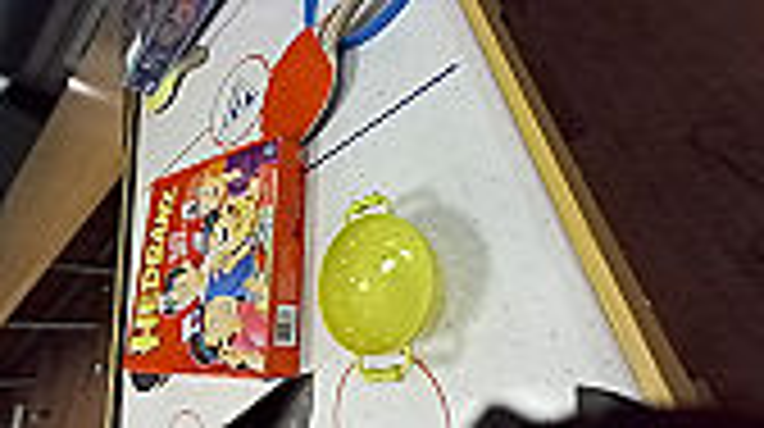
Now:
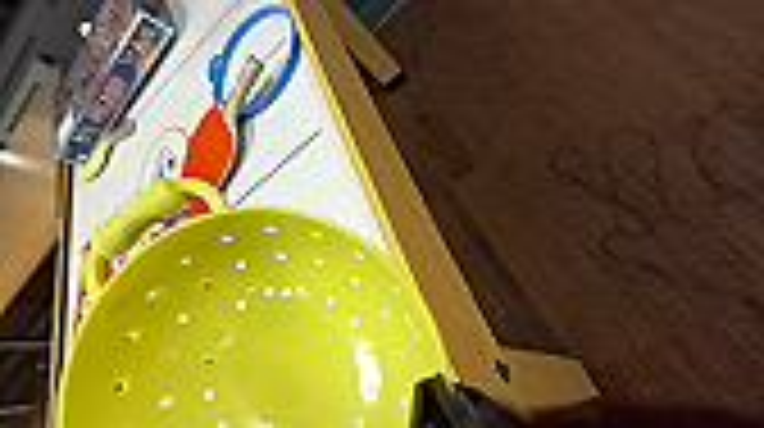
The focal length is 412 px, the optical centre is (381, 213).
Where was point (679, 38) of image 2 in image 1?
out of view
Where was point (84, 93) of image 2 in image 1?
[153, 11]
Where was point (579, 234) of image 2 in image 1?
[718, 228]
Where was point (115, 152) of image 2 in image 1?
[184, 82]
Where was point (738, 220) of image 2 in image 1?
out of view
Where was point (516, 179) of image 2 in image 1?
[638, 153]
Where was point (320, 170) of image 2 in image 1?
[455, 121]
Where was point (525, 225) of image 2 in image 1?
[643, 209]
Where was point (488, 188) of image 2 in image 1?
[599, 161]
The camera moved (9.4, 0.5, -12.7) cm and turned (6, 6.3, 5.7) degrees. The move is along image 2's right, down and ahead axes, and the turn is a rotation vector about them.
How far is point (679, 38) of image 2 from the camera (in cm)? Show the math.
In image 1: out of view, so can't triangulate
Depth by eye ≈ 96.4 cm
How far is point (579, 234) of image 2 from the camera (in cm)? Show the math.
In image 1: (718, 228)
Lens distortion: small
Without the rotation = (718, 228) rotated by (-6, -6.3, -5.7) degrees = (652, 240)
Disparity in x = 652 − 579 = 73 px
Pixels from centre = 652 − 381 = 271 px
Depth = (focal length × move right − pixels from centre × move ahead) ÷ disparity = (412 × 9.4 − 271 × (-12.7)) ÷ 73 = (3872.8 − (-3441.7)) ÷ 73 = 7314.5 ÷ 73 = 100.2 cm
